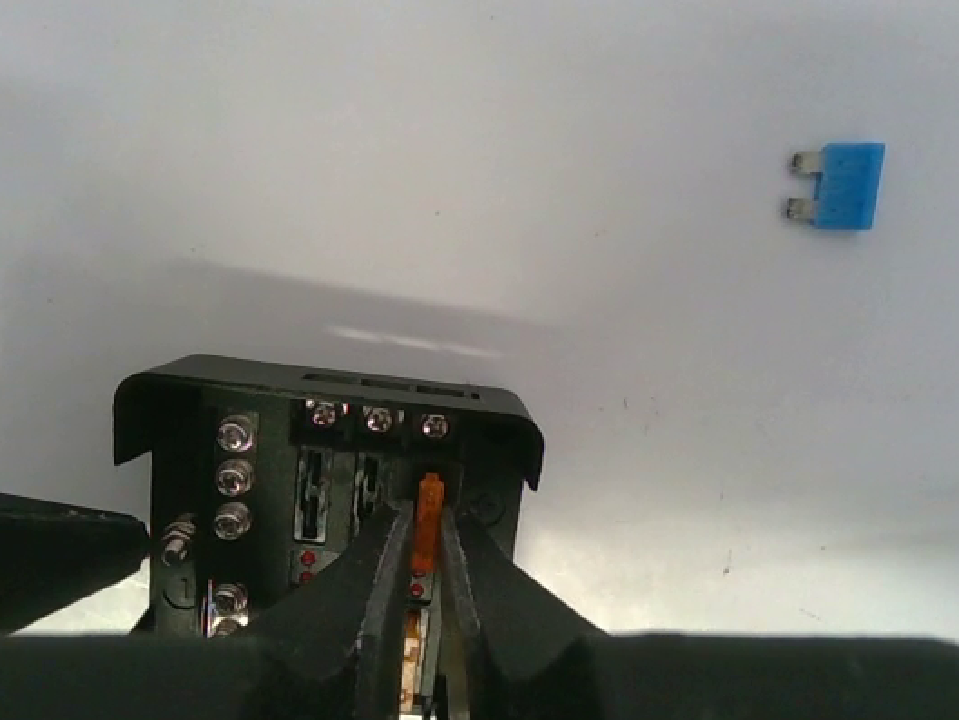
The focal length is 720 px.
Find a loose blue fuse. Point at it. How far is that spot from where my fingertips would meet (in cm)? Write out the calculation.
Where the fingertips would meet: pixel (411, 519), depth ~ 14.9 cm
Loose blue fuse: pixel (842, 185), depth ~ 15.8 cm
Ahead = object depth - fingertip depth = 15.8 - 14.9 = 0.9 cm
Right of the fingertips ~ 9.6 cm
Down from the fingertips ~ -7.3 cm
Straight-line distance = sqrt(ahead**2 + right**2 + down**2) = sqrt(0.9**2 + 9.6**2 + (-7.3)**2) = 12.1 cm
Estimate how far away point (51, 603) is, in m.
0.160
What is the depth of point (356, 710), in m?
0.063
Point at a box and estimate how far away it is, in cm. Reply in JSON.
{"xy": [247, 468], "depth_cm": 15.2}
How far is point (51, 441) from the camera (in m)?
0.179
